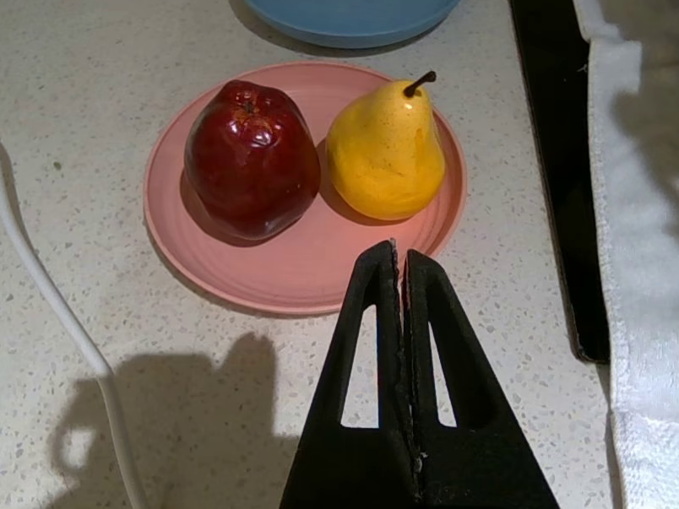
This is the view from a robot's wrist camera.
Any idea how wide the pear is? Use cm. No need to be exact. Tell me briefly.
6 cm or so.

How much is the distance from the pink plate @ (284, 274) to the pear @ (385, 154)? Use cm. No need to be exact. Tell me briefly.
~9 cm

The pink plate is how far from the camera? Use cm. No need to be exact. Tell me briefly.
31 cm from the camera.

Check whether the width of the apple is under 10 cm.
yes

